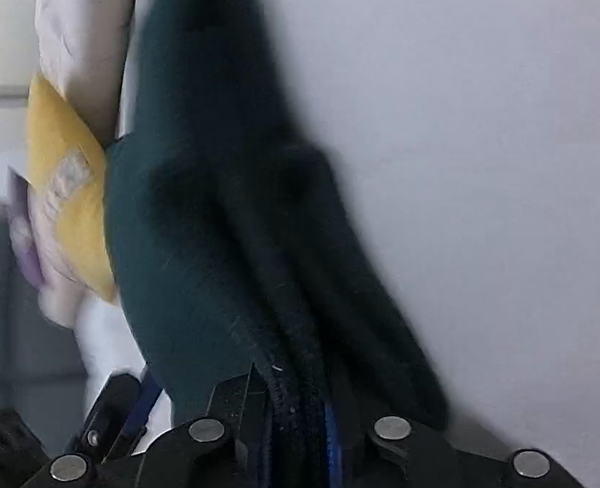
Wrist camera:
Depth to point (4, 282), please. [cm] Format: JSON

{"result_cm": 174.9}

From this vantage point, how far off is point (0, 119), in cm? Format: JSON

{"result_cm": 233.1}

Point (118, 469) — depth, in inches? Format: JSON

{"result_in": 2.8}

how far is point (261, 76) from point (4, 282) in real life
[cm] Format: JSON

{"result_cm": 209.7}

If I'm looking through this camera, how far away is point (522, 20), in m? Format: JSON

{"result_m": 0.069}

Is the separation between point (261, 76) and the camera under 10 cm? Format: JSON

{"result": false}

